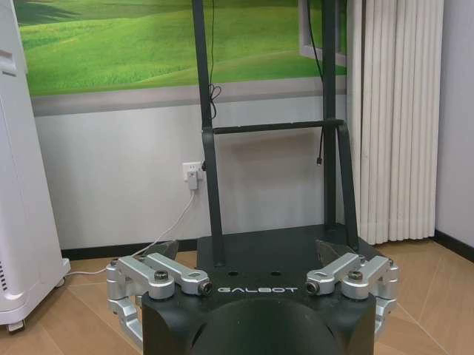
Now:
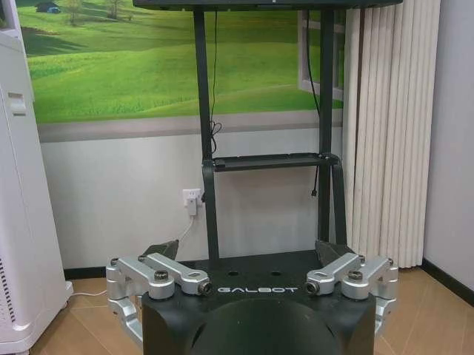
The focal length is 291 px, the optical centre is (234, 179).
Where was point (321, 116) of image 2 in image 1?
[325, 81]
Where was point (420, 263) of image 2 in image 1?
[432, 234]
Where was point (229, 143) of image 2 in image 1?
[229, 113]
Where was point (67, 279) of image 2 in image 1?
[63, 257]
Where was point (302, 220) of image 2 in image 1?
[307, 194]
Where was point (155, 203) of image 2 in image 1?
[154, 178]
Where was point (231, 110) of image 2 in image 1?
[231, 78]
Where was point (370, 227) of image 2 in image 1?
[379, 196]
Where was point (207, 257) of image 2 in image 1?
[209, 234]
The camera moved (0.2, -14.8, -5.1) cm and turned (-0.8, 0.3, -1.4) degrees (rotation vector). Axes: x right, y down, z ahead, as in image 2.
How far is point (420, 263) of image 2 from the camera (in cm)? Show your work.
Same point in image 1: (432, 234)
Lens distortion: small
With the camera's turn undone = (432, 234) rotated by (0.8, -0.3, 1.4) degrees = (428, 234)
Shift in y = 234 - 263 = -29 px
Pixels from centre = 234 - 179 = 55 px
Depth = (focal length * move down - pixels from centre * move ahead) / shift = (291 * (-14.8) - 55 * (-5.1)) / (-29) = (-4306.8 - (-280.5)) / (-29) = -4026.3 / (-29) = 138.8 cm
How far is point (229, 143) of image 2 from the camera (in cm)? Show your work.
Same point in image 1: (229, 113)
Lens distortion: small
With the camera's turn undone = (229, 113) rotated by (0.8, -0.3, 1.4) degrees = (229, 109)
Shift in y = 109 - 143 = -34 px
Pixels from centre = 109 - 179 = -70 px
Depth = (focal length * move down - pixels from centre * move ahead) / shift = (291 * (-14.8) - (-70) * (-5.1)) / (-34) = (-4306.8 - 357) / (-34) = -4663.8 / (-34) = 137.2 cm
